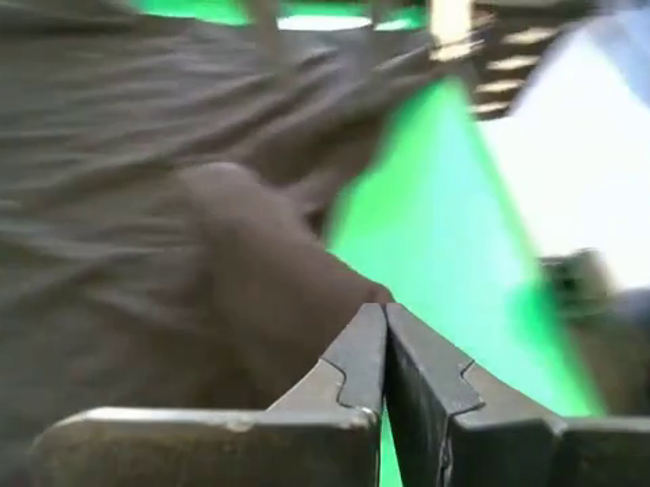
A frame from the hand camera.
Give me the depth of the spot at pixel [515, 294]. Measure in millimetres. 361 mm
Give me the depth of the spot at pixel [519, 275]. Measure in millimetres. 371 mm
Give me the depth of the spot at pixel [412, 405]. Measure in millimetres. 74 mm
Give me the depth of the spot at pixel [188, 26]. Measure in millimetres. 485 mm
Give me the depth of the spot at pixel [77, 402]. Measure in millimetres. 269 mm
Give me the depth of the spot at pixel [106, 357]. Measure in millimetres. 286 mm
